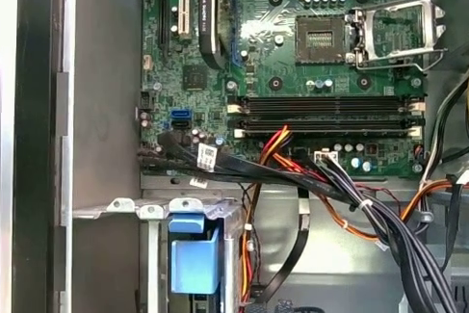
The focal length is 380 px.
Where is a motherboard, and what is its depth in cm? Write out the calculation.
Position in the image: (252, 10)
Opposite edges: (144, 45), (419, 54)
Size in the image = √((419 - 144)² + (54 - 45)²) = 275 px
Real size ≈ 23.4 cm
Distance = focal length × real size / size in the image = 380 × 23.4 / 275 = 32.3 cm
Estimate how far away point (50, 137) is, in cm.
18.3
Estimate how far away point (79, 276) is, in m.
0.239
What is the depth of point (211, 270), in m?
0.192
